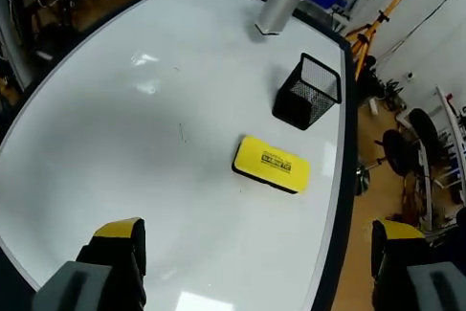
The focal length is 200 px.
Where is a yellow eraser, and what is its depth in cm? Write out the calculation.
Pixel: (265, 164)
Edges: (237, 152), (308, 180)
Apparent span = √((308 − 237)² + (180 − 152)²) = 76 px
Physical span ≈ 10.9 cm
Depth = focal length × physical span ÷ apparent span = 200 × 10.9 ÷ 76 = 28.7 cm
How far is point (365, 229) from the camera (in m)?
1.259
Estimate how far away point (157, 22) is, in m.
0.358
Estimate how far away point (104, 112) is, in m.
0.239
